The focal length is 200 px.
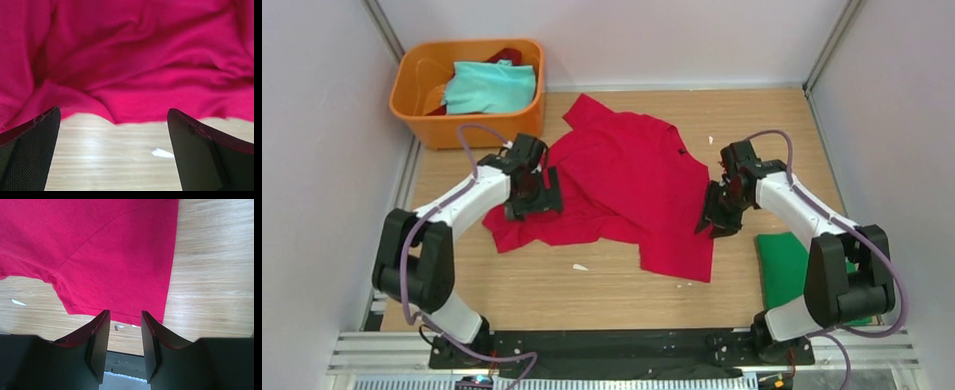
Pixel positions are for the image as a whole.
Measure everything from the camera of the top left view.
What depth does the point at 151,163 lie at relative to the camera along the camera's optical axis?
0.275 meters

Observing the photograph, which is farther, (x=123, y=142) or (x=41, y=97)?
(x=123, y=142)

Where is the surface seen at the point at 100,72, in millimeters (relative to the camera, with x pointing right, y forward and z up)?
(-25, 182, 22)

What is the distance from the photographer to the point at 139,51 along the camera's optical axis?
178 mm

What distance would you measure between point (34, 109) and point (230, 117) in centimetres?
22.7

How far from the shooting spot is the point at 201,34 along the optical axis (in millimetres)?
180

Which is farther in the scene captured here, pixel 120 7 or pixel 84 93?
pixel 84 93

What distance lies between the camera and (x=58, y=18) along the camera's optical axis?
0.152 meters

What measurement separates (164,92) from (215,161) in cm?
12.9

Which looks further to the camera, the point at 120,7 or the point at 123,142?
the point at 123,142

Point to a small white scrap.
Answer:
(162,153)

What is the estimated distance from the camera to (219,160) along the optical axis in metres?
0.079

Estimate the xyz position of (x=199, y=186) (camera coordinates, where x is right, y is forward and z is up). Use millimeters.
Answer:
(35, 98, -44)

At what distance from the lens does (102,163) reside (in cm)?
25.8

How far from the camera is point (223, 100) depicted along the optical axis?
0.227 m

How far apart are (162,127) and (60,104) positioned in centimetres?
12.3

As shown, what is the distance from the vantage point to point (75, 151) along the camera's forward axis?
238 millimetres

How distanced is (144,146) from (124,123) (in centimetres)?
5.1
